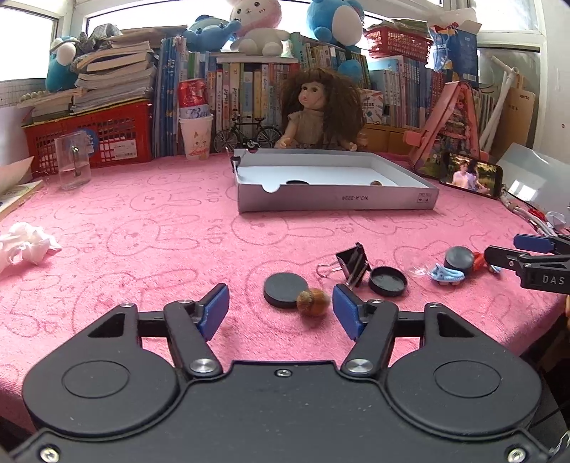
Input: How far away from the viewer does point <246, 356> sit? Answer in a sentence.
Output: It's about 0.143 meters away.
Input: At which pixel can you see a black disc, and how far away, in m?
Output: <286, 289>, 0.191 meters
